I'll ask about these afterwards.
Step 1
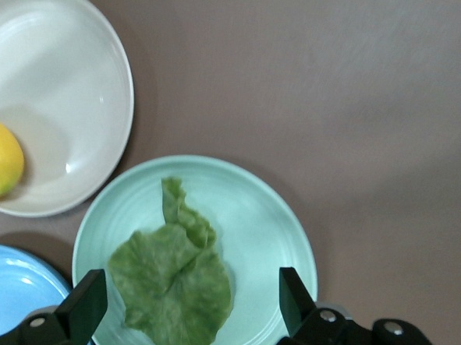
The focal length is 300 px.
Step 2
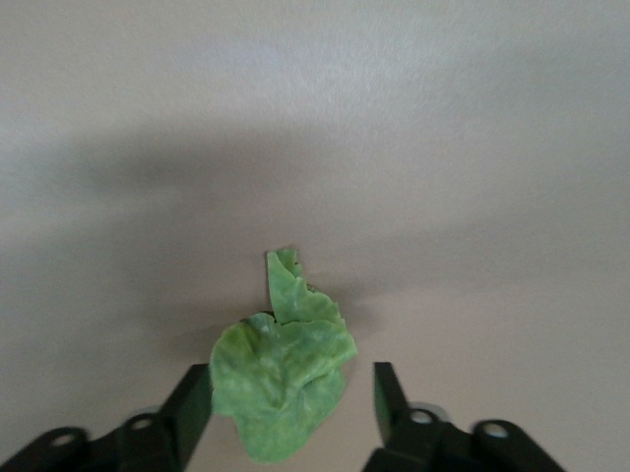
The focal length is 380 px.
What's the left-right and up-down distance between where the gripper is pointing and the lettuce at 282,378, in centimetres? 0.9 centimetres to the left, 2.8 centimetres down
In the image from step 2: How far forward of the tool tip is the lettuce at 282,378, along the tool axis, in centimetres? Around 5.4 centimetres
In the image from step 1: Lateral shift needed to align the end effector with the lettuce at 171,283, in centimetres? 2.2 centimetres to the left
